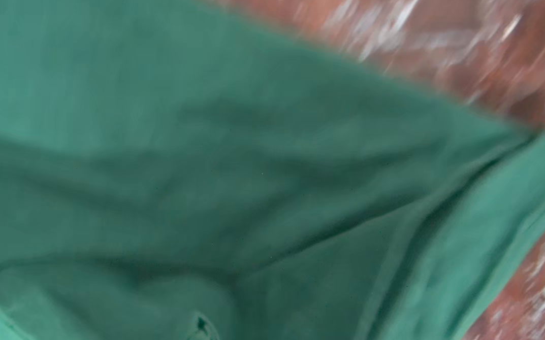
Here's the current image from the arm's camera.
Point (349, 35) or point (133, 0), farther from camera? -> Point (349, 35)
Which of these two is further from the camera: point (316, 171), point (514, 191)? -> Point (514, 191)
What's the depth of point (176, 45) in this frame, in centimetres? -> 13.7 centimeters
What is the depth value of point (117, 104), in centimetres? -> 12.8 centimeters
Camera distance of point (473, 69), in centimetres? -> 21.3 centimeters
How far is it from point (349, 35) over to point (176, 45), in centimetres? -> 8.1 centimeters
